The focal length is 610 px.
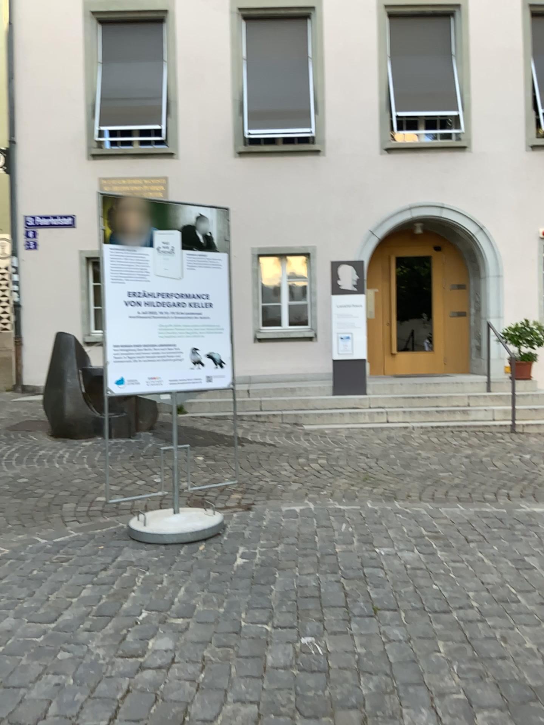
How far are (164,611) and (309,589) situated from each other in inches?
29.2

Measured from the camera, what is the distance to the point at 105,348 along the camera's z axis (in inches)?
154

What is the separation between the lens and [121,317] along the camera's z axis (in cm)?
393

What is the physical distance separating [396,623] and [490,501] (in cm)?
251

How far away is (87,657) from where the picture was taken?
94.5 inches

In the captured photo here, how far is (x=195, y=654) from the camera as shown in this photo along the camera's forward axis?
2.43 metres

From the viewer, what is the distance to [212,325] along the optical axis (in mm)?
4250

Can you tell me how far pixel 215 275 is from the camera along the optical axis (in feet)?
13.9

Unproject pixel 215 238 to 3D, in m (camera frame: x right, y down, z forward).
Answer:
(-0.39, -0.82, 4.24)

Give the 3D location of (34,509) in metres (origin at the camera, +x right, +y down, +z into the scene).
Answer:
(-1.73, 1.14, 4.43)

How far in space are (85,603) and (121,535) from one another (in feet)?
3.26

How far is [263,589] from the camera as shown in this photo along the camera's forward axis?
10.1 ft

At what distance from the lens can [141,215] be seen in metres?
4.02

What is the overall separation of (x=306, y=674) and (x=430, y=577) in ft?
3.97

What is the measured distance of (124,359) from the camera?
3934mm

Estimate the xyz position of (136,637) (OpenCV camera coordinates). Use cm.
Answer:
(-57, 120, 256)

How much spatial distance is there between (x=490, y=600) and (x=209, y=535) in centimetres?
177
